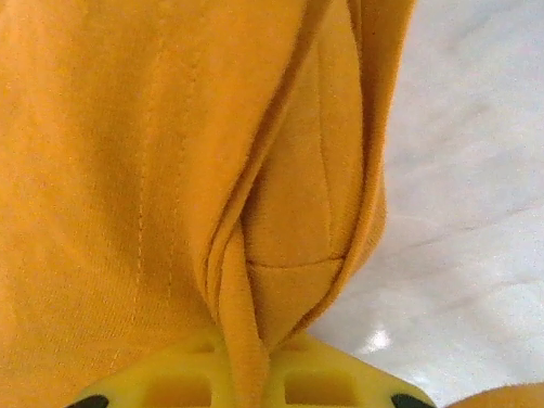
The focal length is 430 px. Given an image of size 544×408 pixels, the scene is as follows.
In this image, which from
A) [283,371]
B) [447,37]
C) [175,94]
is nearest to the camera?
[283,371]

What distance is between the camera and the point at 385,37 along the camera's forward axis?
131mm

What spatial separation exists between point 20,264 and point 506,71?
6.60 inches

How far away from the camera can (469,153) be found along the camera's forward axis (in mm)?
148

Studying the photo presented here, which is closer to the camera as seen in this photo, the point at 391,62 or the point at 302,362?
the point at 302,362

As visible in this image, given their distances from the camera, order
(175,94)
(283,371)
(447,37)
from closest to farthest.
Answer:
1. (283,371)
2. (175,94)
3. (447,37)

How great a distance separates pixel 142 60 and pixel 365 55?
0.219 feet

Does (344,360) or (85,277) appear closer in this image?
(344,360)

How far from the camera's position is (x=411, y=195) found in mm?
148

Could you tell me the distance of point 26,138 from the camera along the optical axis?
12.2 centimetres

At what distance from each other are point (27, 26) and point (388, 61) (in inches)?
4.23

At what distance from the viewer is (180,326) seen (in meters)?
0.12

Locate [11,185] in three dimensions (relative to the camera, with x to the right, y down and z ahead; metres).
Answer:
(-0.080, -0.006, 0.124)

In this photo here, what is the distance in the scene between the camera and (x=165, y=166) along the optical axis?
0.376 ft

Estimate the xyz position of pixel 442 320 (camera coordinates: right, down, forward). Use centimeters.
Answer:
(6.1, 4.2, 15.8)

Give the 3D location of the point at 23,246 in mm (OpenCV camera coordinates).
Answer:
(-76, 13, 125)

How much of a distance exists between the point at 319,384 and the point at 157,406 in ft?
0.09

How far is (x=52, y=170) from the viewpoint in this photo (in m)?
0.12

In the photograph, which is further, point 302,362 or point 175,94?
point 175,94

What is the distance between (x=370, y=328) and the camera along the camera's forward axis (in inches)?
6.15

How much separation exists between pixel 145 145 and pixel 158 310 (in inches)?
1.87

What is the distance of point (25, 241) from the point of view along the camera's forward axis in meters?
0.12
